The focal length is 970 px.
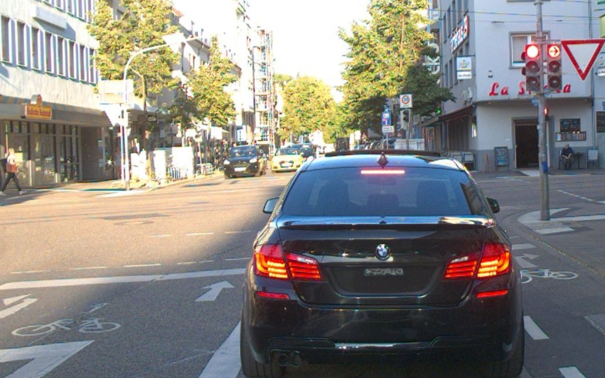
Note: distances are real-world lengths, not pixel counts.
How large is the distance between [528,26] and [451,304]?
42.3 metres

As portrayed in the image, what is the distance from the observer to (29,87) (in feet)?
141

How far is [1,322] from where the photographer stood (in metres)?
9.25

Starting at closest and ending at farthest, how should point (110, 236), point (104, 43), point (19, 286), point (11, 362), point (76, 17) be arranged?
point (11, 362), point (19, 286), point (110, 236), point (104, 43), point (76, 17)

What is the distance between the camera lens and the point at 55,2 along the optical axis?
46.9 m

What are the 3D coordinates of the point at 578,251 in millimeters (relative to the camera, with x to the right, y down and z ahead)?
(3588, 777, 12409)

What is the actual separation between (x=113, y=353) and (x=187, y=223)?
38.9 ft

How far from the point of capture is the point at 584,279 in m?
10.3

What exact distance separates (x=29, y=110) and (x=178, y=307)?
29.4m

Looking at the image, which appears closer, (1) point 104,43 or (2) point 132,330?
(2) point 132,330

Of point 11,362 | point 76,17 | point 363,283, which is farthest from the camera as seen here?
point 76,17

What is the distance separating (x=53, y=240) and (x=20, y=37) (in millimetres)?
26598

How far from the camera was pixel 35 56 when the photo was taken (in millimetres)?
44391

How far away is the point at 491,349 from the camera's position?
5.62 m

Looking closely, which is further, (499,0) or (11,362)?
(499,0)

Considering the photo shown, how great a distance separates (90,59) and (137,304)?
145 ft

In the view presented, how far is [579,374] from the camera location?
6.44m

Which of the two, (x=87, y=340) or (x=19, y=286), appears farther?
(x=19, y=286)

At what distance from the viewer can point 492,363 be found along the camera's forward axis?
5895 millimetres

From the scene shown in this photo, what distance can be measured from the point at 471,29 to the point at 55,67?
19848mm

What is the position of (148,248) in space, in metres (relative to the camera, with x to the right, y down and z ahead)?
(-2.33, 0.86, 15.23)

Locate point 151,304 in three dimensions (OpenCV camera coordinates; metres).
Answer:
(-1.48, 1.09, 9.93)

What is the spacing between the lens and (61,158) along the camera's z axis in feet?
154
